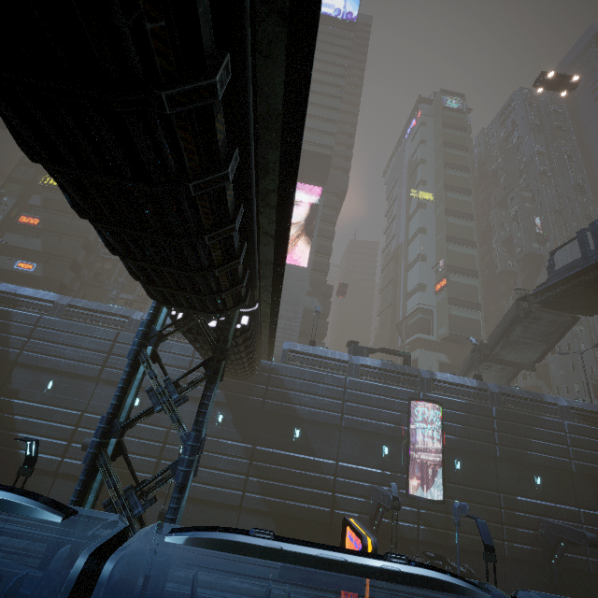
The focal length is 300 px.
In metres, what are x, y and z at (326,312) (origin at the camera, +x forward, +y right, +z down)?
(40.91, 3.77, 1.85)

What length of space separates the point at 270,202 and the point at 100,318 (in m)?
23.0

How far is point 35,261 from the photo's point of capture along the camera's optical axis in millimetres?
34906

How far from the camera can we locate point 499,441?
22.9m

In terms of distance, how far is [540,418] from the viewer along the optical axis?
24.0 m

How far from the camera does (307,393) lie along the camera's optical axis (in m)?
23.0

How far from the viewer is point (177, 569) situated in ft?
49.7

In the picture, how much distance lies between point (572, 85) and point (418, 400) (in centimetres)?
3996

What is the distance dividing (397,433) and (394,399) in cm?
240

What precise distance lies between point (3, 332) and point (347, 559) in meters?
28.2

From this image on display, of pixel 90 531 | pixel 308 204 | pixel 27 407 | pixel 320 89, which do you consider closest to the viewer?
pixel 90 531

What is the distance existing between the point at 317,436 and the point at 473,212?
52.1 metres

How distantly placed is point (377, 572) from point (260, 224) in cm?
806

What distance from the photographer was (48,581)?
5.83 metres

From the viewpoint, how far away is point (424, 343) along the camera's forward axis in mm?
48219

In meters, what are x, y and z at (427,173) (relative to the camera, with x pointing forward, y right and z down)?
(61.53, 26.44, -25.86)

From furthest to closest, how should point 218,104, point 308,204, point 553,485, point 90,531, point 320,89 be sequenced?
point 308,204
point 320,89
point 553,485
point 90,531
point 218,104

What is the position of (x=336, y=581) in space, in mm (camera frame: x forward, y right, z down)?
(6668, 844, 6303)

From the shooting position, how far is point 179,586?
540 inches

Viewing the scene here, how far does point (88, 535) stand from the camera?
853 cm

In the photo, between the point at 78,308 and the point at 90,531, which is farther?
the point at 78,308

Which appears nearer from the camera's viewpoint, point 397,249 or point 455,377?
point 455,377

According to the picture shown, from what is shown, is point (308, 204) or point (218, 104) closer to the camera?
point (218, 104)
